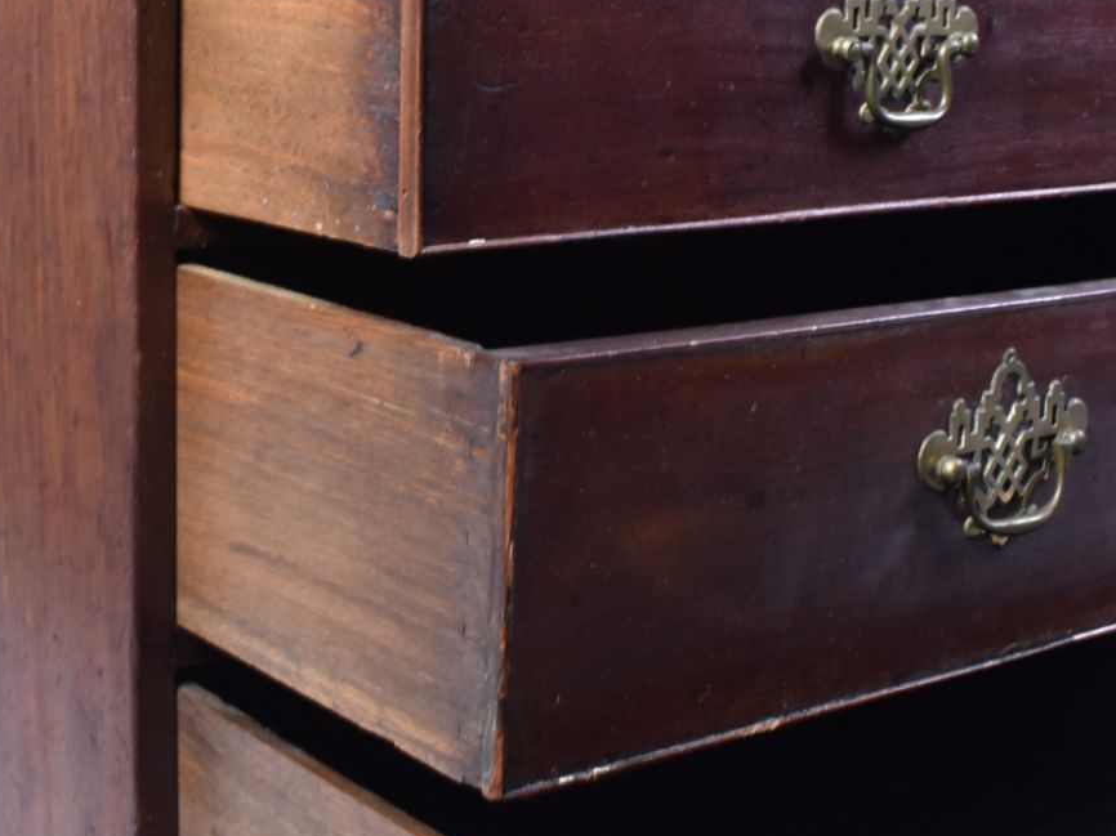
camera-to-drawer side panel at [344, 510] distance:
1.39 meters
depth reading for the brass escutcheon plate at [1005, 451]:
1.46 meters
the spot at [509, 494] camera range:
1.30 meters
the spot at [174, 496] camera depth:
1.51 meters
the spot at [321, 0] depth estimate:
1.37 meters
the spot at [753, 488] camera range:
1.38 meters
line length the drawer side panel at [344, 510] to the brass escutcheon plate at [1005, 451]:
0.27 meters
